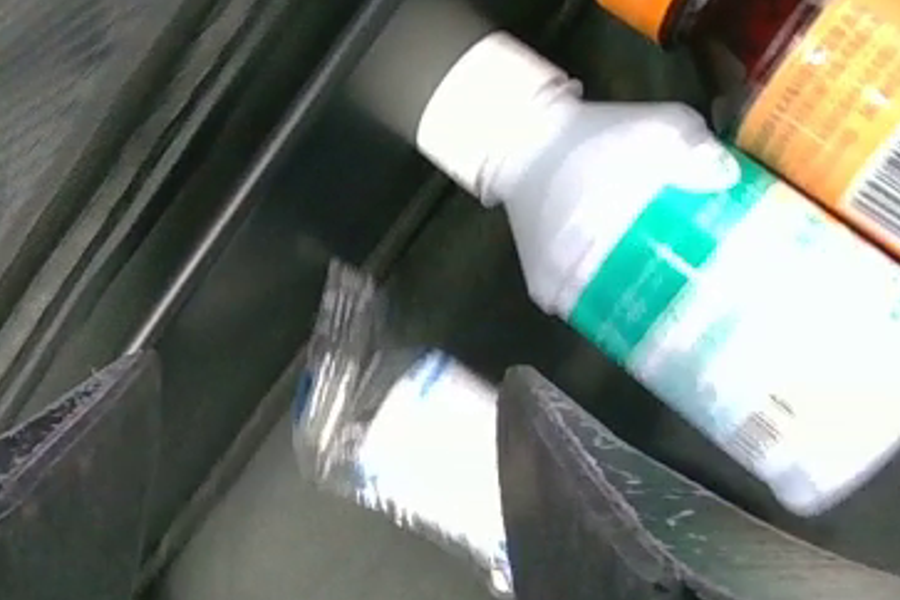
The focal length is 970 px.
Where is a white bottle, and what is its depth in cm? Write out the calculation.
Location: (730, 293)
Edge pixels: (604, 348), (754, 163)
Size in pixels = √((754 − 604)² + (348 − 163)²) = 238 px
Physical size ≈ 4.1 cm
Distance from the camera = focal length × physical size / size in pixels = 970 × 4.1 / 238 = 16.7 cm
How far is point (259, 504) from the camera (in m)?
0.234
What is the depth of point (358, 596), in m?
0.225
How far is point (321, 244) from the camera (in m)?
0.196
